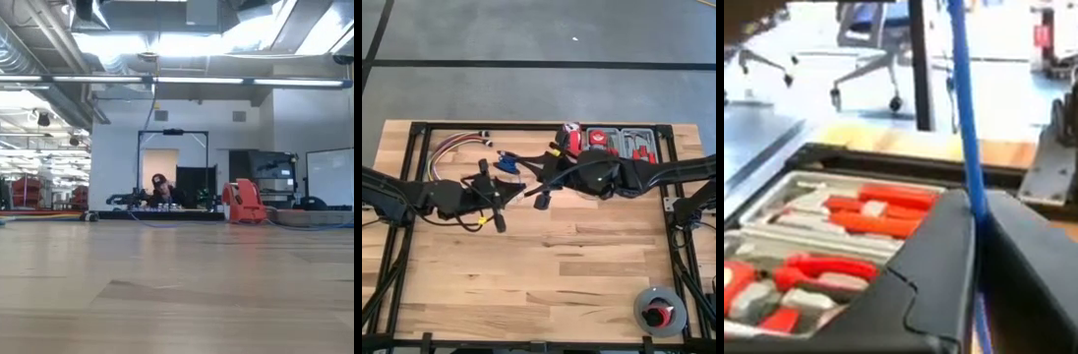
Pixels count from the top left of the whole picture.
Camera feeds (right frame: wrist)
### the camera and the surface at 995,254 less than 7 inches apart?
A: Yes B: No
A: Yes

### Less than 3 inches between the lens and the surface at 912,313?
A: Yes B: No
A: Yes

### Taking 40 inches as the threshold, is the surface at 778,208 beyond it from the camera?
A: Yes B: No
B: No

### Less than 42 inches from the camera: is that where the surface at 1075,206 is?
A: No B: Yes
B: Yes

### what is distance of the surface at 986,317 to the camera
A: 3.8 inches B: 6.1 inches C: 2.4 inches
A: 3.8 inches

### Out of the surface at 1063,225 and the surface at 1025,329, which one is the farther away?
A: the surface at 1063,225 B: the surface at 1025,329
A: the surface at 1063,225

